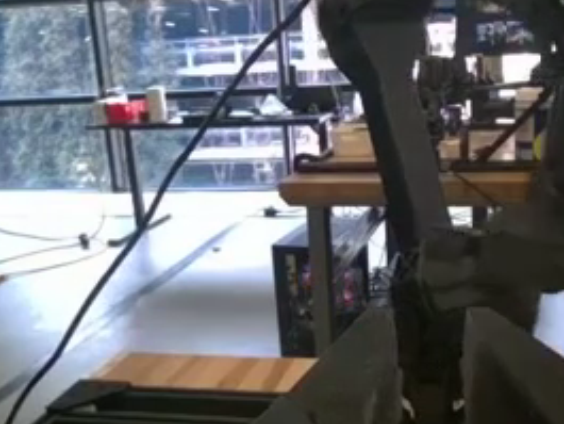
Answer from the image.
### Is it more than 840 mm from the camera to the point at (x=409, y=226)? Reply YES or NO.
NO

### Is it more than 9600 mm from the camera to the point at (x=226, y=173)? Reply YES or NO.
NO

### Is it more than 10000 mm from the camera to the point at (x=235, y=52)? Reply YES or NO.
NO

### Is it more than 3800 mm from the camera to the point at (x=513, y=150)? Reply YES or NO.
NO

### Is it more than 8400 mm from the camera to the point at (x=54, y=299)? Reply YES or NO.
NO

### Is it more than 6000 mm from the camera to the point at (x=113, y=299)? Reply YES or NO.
NO

